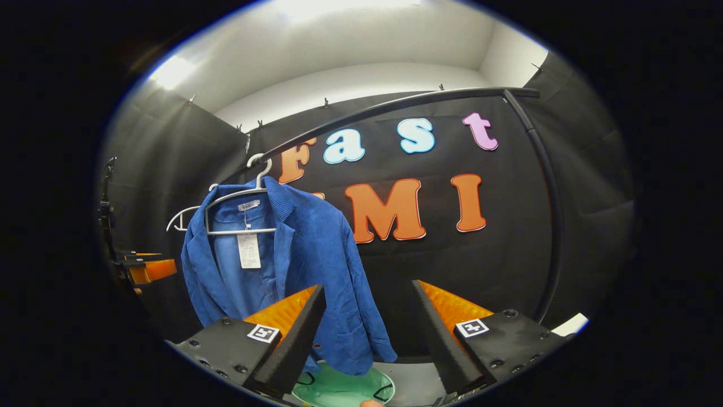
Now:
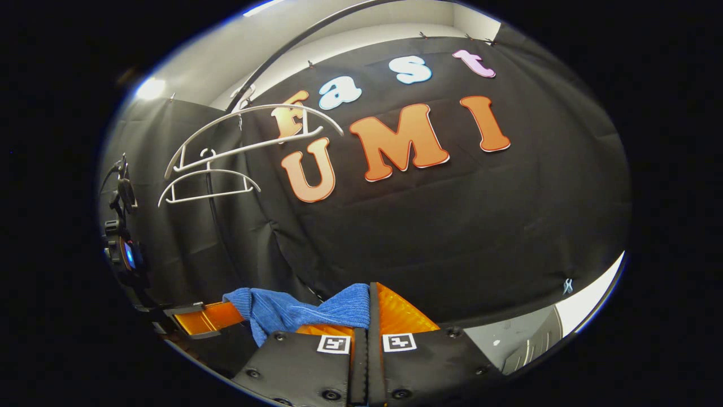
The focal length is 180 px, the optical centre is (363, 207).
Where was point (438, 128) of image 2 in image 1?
[423, 205]
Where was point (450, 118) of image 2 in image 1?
[436, 197]
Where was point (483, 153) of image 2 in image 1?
[457, 233]
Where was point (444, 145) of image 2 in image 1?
[424, 223]
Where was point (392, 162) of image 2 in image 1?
[375, 230]
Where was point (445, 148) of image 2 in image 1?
[423, 226]
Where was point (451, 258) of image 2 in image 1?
[409, 311]
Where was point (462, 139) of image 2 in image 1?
[441, 218]
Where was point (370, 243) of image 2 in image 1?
hidden
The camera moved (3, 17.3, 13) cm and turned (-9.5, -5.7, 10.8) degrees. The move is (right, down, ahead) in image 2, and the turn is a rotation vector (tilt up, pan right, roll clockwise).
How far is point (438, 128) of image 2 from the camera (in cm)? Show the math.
Same point in image 1: (423, 205)
Lens distortion: too large to triangulate
Estimated depth ≈ 64.8 cm
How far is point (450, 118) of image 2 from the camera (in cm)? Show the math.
Same point in image 1: (436, 197)
Lens distortion: too large to triangulate
Estimated depth ≈ 62.2 cm
